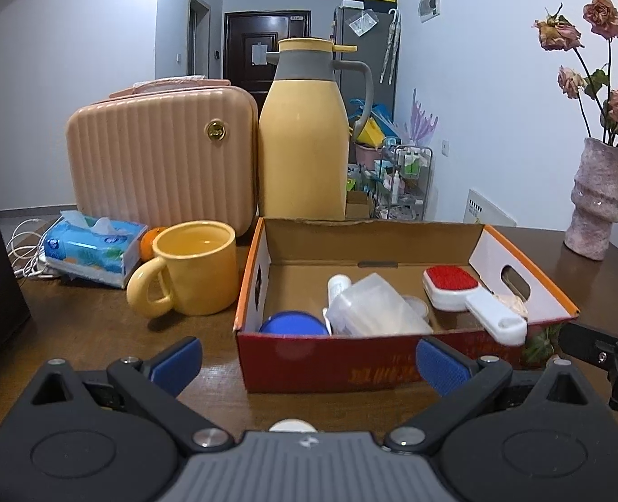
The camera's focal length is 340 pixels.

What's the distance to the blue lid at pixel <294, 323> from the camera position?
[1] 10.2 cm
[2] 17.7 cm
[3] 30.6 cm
3
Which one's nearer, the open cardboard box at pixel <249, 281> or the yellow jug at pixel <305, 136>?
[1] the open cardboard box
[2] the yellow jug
1
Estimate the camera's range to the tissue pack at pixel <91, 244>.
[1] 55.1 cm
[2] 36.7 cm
2
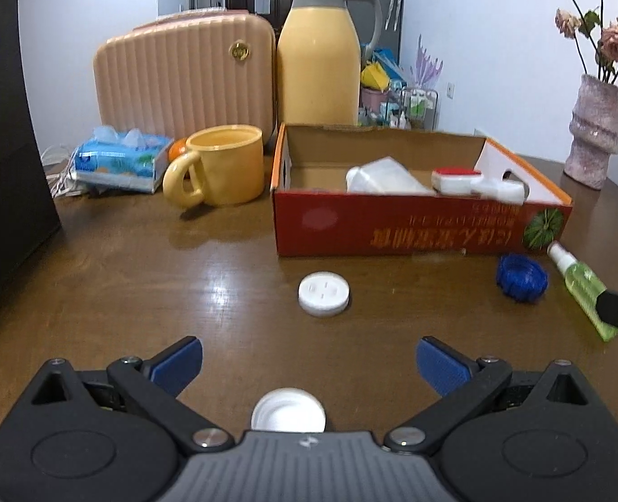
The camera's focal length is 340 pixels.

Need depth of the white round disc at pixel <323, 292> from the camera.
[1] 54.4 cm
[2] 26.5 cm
2
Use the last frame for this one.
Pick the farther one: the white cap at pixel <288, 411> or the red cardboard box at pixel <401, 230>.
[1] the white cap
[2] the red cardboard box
2
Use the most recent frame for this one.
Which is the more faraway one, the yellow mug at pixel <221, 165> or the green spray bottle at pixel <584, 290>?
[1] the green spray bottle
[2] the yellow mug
2
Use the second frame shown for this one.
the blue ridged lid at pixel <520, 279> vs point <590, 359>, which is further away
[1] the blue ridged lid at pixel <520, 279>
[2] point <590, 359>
1
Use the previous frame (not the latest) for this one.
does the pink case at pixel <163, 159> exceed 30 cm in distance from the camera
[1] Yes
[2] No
1
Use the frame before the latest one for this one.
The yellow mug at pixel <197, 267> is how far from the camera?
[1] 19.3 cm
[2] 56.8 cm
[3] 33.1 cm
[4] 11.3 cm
3
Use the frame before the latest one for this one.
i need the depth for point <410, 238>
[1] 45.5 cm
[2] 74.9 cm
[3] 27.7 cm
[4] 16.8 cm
1
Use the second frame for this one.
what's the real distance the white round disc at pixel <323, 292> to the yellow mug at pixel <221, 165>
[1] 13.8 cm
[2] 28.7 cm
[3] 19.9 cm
3
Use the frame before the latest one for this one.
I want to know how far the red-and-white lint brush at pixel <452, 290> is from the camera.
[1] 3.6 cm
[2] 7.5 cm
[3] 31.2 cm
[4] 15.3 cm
3
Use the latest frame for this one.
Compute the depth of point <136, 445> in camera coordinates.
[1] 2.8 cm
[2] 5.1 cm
2
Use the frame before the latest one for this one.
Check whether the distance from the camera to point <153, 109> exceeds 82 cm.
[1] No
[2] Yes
1
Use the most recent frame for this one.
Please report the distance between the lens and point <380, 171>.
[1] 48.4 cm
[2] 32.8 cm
2
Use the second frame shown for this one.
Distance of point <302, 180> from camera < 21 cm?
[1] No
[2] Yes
1
